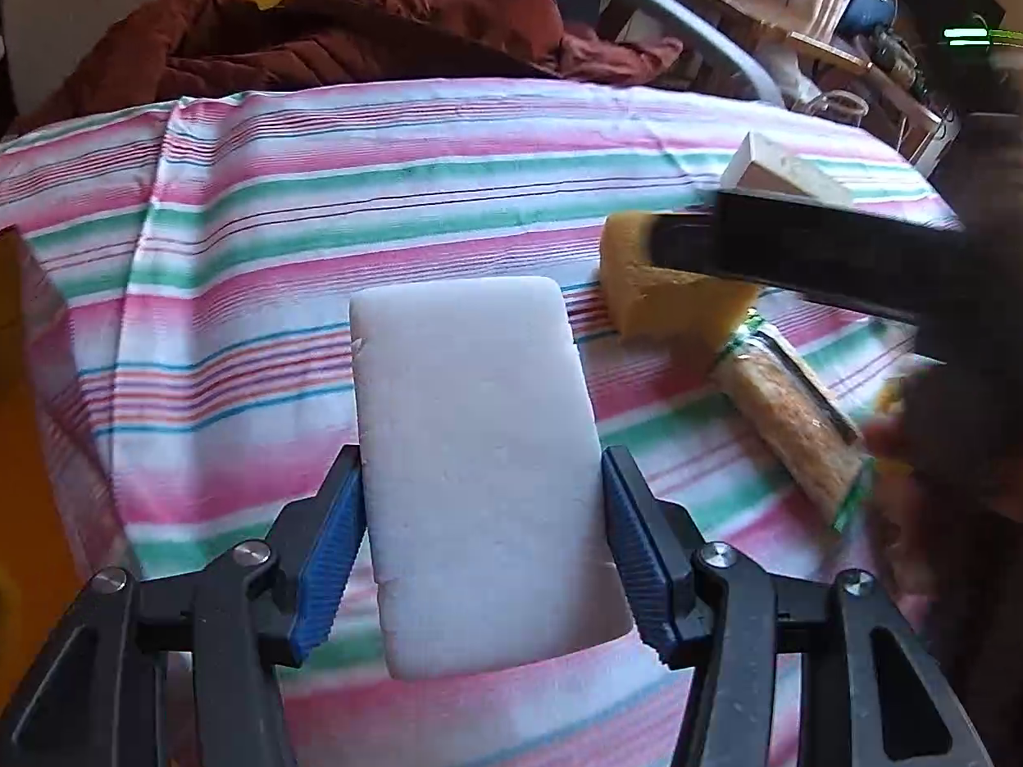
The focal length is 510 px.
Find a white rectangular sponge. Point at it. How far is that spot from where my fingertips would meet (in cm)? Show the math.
Where the fingertips would meet: pixel (482, 453), depth ≈ 13.1 cm
White rectangular sponge: pixel (492, 565), depth ≈ 10.2 cm
Ahead = object depth − fingertip depth = 10.2 − 13.1 = -2.9 cm
Right of the fingertips ≈ 0.2 cm
Down from the fingertips ≈ 1.9 cm
Straight-line distance = √(ahead² + right² + down²) = √((-2.9)² + 0.2² + 1.9²) = 3.5 cm
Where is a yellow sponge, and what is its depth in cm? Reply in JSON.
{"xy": [651, 301], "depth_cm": 21.1}
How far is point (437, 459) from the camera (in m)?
0.112
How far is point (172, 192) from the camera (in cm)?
24.5
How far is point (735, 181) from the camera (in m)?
0.300
